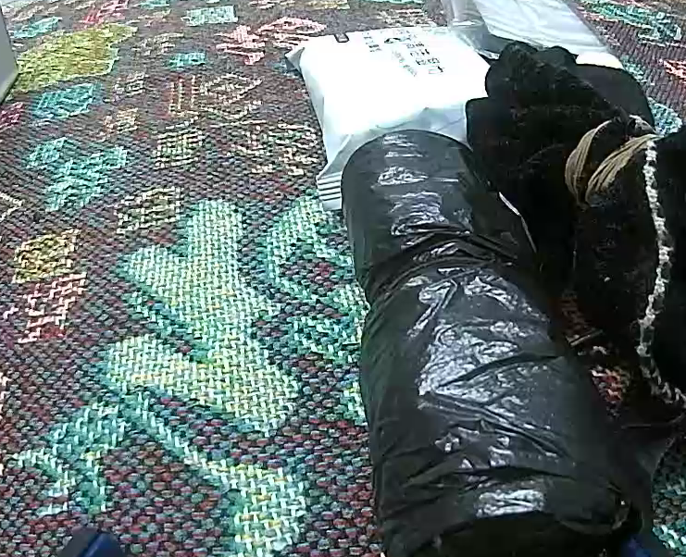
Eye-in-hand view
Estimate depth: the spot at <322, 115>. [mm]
200 millimetres, roughly.
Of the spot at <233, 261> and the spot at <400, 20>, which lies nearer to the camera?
The spot at <233, 261> is closer to the camera.
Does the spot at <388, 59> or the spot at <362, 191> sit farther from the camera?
That's the spot at <388, 59>.
